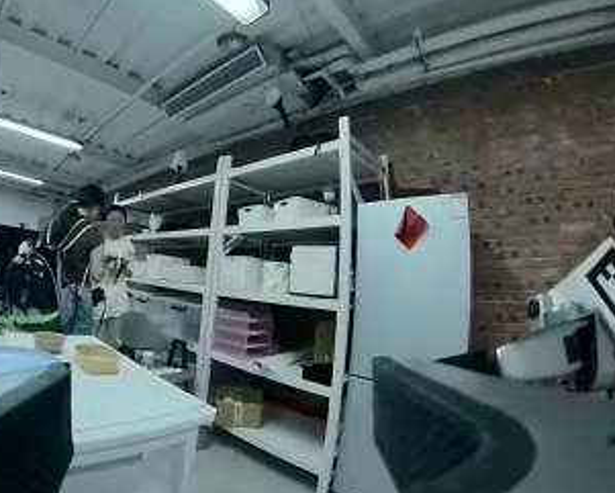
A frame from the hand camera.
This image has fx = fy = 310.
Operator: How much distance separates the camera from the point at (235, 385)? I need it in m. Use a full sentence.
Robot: The point at (235, 385) is at a depth of 2.31 metres.
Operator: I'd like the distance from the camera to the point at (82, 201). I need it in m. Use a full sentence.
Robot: The z-distance from the camera to the point at (82, 201) is 1.52 metres.
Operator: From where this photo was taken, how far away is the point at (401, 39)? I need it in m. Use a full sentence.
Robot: The distance from the camera to the point at (401, 39) is 2.16 metres.
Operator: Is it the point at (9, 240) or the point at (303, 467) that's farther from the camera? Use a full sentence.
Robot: From the camera's viewpoint, the farther of the point at (9, 240) and the point at (303, 467) is the point at (9, 240).
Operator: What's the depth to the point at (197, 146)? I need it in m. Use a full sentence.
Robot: The point at (197, 146) is at a depth of 3.41 metres.
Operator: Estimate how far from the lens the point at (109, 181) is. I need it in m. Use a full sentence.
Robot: The point at (109, 181) is at a depth of 4.71 metres.
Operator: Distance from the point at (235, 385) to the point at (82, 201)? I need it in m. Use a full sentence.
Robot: Taking depth into account, the point at (82, 201) and the point at (235, 385) are 1.77 metres apart.
